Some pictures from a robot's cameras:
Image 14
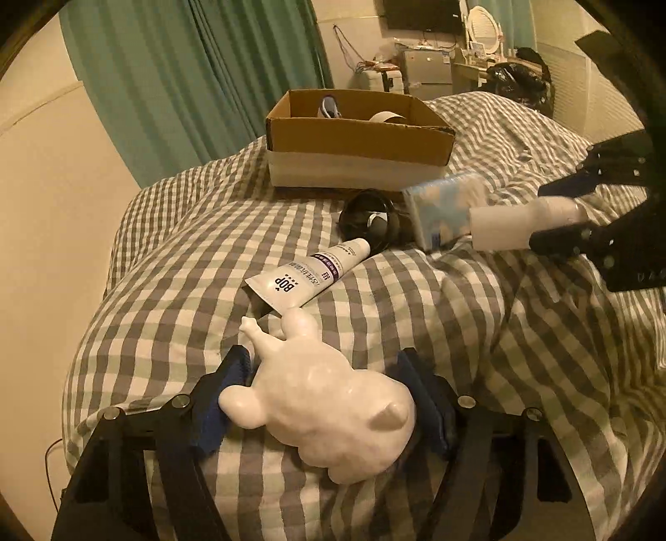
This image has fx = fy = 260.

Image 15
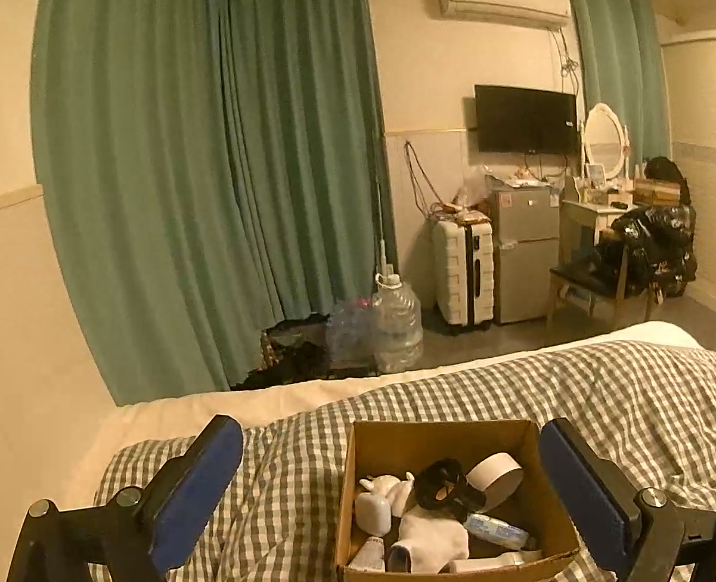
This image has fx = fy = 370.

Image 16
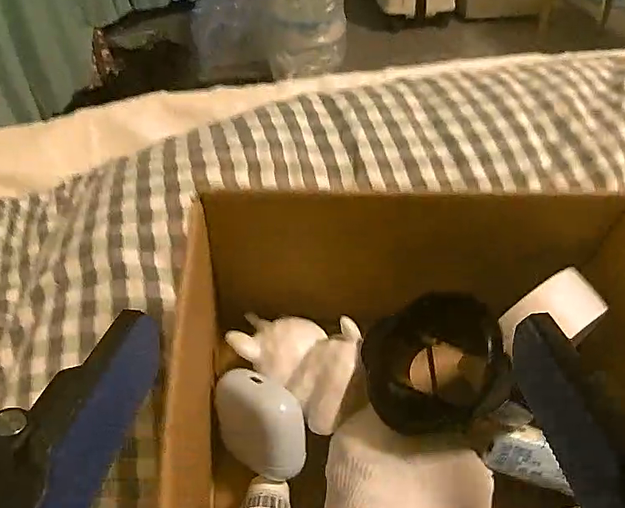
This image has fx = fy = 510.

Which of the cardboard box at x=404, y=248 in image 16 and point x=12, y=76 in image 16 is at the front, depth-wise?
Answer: The nearer one is the cardboard box at x=404, y=248 in image 16.
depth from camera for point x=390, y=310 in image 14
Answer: 145 mm, roughly.
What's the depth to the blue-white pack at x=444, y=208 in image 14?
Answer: About 169 mm from the camera.
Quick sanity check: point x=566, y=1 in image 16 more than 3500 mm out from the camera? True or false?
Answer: false
